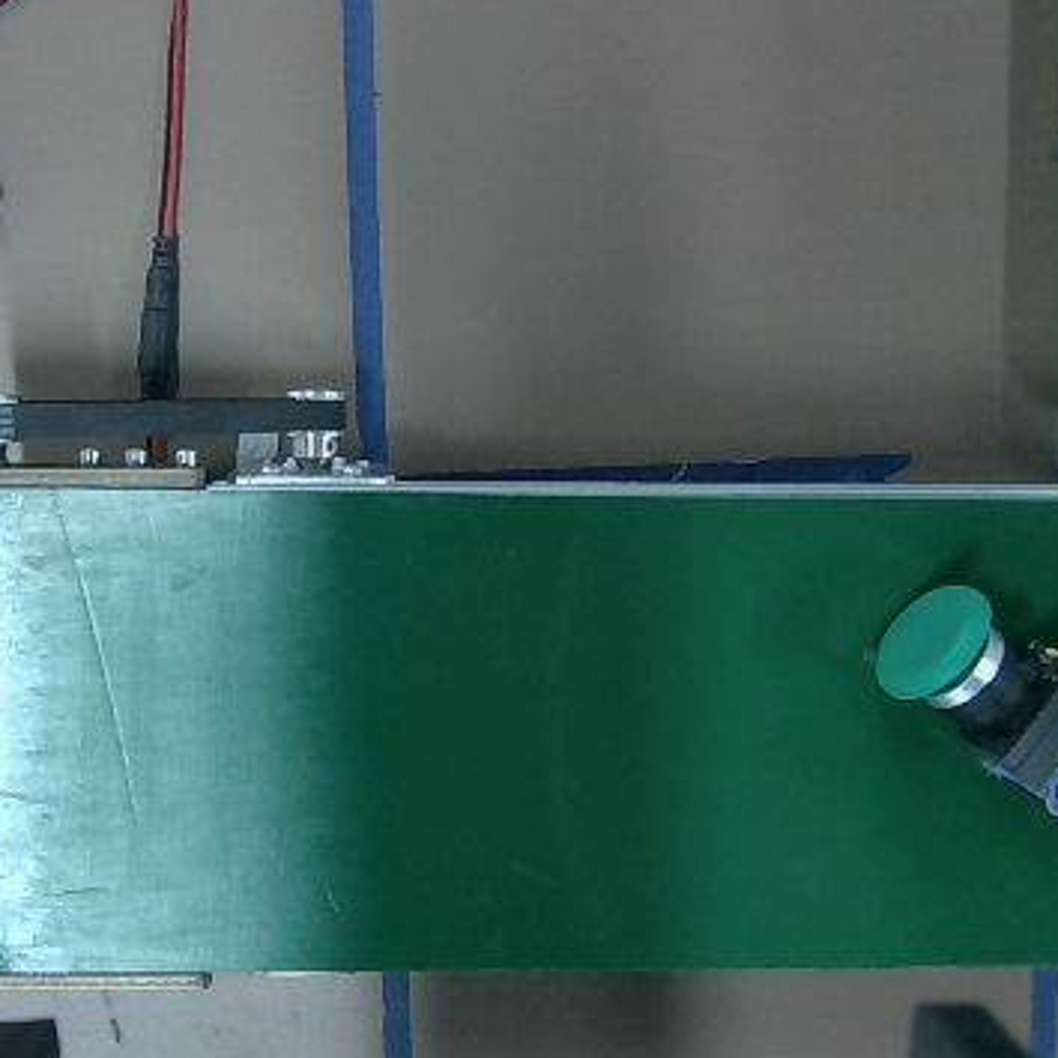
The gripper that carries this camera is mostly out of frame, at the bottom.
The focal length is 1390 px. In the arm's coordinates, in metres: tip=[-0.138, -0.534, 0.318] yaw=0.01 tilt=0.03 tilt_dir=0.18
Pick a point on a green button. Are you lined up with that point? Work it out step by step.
Green button: pixel (933, 644)
Spot straight below the gripper: (386, 648)
Error right in the picture ≈ 0.161 m
Error up in the picture ≈ -0.002 m
Picture right, in the arm's axes = (cos(yaw), sin(yaw)) = (cos(0.01), sin(0.01)) = (1.000, 0.010)
Picture up, in the arm's axes = (-sin(yaw), cos(yaw)) = (-0.010, 1.000)
Move = error right × picture right + error up × picture up = 0.161 × (1.000, 0.010) + (-0.002) × (-0.010, 1.000) = (0.161, 0.000) m
New position = tip + move = (-0.138, -0.534) + (0.161, 0.000) = (0.023, -0.534) m
Distance to move = √(0.161² + 0.000²) = 0.161 m
Lined up (within 0.02 m)? 0.161 ≥ 0.02, so no
